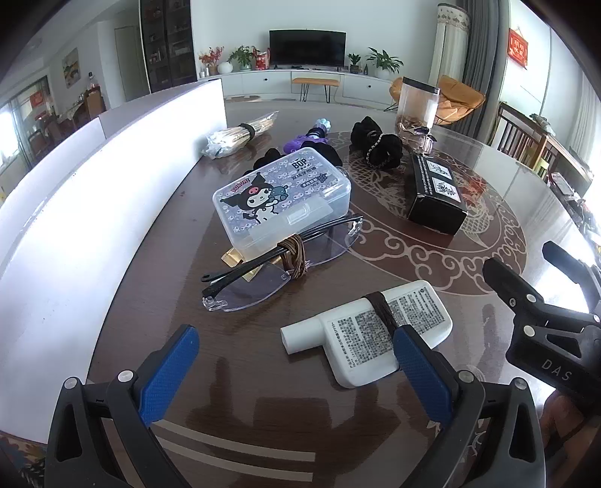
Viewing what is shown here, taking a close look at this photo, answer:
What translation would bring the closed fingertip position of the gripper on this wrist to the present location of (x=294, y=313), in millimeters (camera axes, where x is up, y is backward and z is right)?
(0, -18, 0)

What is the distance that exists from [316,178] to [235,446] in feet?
0.578

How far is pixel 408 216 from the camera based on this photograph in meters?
0.203

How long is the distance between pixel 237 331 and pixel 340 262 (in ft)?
0.298

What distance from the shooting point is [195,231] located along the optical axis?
0.641ft

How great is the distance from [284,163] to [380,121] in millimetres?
388

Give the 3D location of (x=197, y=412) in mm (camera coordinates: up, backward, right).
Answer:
(-90, -106, -57)

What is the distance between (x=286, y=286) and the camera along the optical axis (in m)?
0.161

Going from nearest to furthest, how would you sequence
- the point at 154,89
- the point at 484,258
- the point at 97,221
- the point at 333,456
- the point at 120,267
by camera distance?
1. the point at 333,456
2. the point at 97,221
3. the point at 120,267
4. the point at 484,258
5. the point at 154,89

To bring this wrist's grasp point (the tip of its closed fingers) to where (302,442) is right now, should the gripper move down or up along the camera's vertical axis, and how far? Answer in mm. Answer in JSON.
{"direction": "down", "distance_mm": 66}

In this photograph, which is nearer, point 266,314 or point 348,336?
point 348,336

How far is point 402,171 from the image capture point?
268 millimetres

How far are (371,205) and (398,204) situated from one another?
3.3cm

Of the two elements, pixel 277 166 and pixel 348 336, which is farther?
pixel 277 166

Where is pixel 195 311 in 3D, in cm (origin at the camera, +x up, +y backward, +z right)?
(-3.5, -14.8, -6.9)

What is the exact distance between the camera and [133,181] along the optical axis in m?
0.160

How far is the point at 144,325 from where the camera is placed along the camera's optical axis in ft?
0.454

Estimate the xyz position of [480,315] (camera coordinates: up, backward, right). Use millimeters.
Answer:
(-46, -141, 154)

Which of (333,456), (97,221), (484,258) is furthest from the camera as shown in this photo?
(484,258)

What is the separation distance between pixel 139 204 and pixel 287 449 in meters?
0.224

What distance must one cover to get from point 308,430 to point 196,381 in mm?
72

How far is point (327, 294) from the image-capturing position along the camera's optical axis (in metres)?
0.157

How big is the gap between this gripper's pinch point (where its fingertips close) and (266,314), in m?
0.025

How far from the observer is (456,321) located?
140mm

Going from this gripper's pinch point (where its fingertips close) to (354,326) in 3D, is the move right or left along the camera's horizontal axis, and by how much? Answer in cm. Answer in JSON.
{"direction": "right", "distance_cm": 3.4}

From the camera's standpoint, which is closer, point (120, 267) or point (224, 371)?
point (224, 371)

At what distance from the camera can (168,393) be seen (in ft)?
0.231
